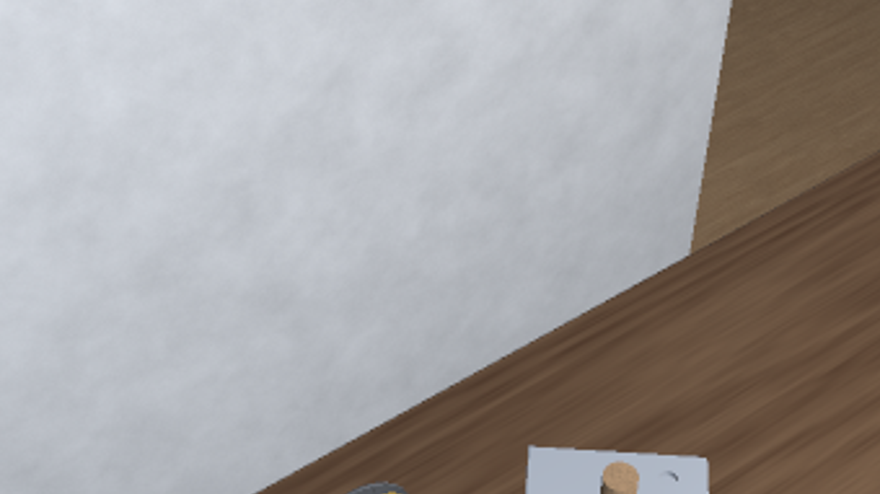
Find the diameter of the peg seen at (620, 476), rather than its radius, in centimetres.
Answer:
2 cm
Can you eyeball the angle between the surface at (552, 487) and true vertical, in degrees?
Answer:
90 deg
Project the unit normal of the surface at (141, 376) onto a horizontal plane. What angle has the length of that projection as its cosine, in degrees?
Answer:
0 deg
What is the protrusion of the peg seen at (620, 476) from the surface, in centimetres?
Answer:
3 cm
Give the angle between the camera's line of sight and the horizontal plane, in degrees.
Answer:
44 deg
